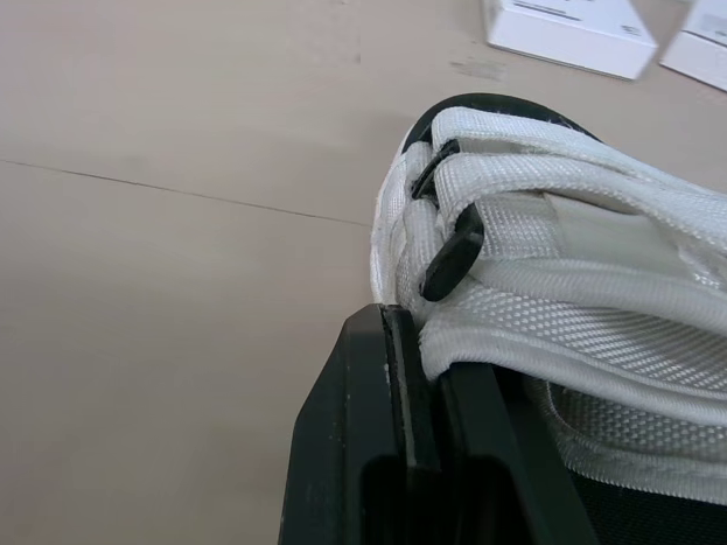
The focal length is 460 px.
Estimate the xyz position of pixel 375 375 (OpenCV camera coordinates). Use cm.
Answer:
(0.2, 1.4, 6.4)

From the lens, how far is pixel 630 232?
0.08m

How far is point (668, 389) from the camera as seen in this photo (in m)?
0.07

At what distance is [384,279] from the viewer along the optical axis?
0.327 ft

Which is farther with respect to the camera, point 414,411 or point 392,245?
point 392,245

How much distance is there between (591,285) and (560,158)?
2.9 centimetres

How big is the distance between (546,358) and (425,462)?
0.02 metres

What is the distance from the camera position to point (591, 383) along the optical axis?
6.7 centimetres

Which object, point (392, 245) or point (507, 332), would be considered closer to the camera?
point (507, 332)

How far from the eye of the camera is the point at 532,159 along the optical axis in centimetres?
8.5

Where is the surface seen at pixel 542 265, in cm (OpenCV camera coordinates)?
(2.9, -0.1, 7.3)

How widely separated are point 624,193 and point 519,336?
3.8cm

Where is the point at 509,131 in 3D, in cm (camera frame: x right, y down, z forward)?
(3.1, -3.0, 9.8)

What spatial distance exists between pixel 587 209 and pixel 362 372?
51 millimetres

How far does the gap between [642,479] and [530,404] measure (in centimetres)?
3.4

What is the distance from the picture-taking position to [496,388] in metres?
0.06

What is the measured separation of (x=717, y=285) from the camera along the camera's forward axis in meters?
0.07

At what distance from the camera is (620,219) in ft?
0.27

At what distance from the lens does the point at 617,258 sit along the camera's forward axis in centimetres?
7.4

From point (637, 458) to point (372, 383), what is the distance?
0.05m
